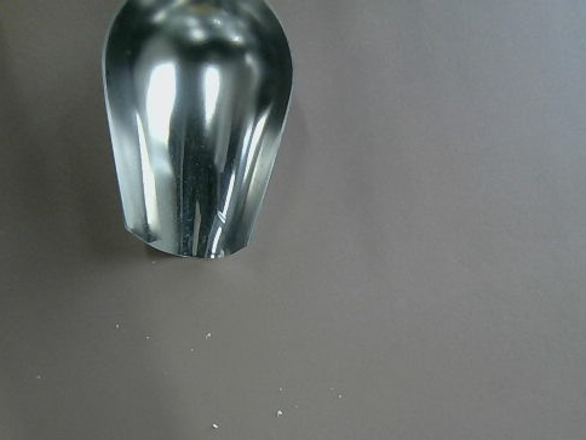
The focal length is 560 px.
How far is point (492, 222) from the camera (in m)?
0.35
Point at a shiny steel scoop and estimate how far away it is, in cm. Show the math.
Position in the image: (196, 69)
Edge pixels: (110, 129), (282, 129)
Size in pixels = 282 - 110 = 172 px
Real size ≈ 8.9 cm
Distance = focal length · real size / size in pixels = 560 · 8.9 / 172 = 29.0 cm
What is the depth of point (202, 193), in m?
0.31
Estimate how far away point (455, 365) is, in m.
0.35
